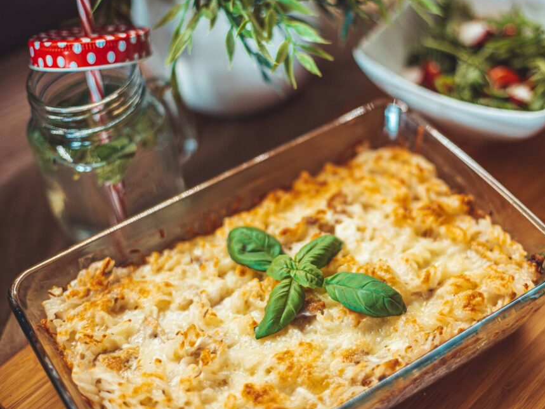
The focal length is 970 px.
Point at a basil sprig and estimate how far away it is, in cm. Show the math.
Location: (308, 277)
Endpoints: (228, 253), (405, 308)
Apparent size = √((405 - 228)² + (308 - 253)²) = 185 px
True size ≈ 10.0 cm
Depth = focal length × true size / apparent size = 970 × 10.0 / 185 = 52.4 cm
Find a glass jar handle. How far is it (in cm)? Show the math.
Location: (177, 118)
Endpoints: (158, 77), (193, 154)
Apparent size = √((193 - 158)² + (154 - 77)²) = 85 px
True size ≈ 5.9 cm
Depth = focal length × true size / apparent size = 970 × 5.9 / 85 = 67.3 cm
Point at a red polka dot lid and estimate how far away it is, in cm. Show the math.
Location: (89, 47)
Endpoints: (29, 53), (150, 42)
Apparent size = √((150 - 29)² + (53 - 42)²) = 121 px
True size ≈ 6.8 cm
Depth = focal length × true size / apparent size = 970 × 6.8 / 121 = 54.5 cm
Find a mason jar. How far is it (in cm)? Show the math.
Location: (101, 147)
Endpoints: (66, 71), (132, 214)
Apparent size = √((132 - 66)² + (214 - 71)²) = 157 px
True size ≈ 9.5 cm
Depth = focal length × true size / apparent size = 970 × 9.5 / 157 = 58.7 cm
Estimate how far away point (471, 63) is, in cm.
69.5
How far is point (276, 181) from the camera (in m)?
0.609
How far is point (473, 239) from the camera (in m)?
0.562
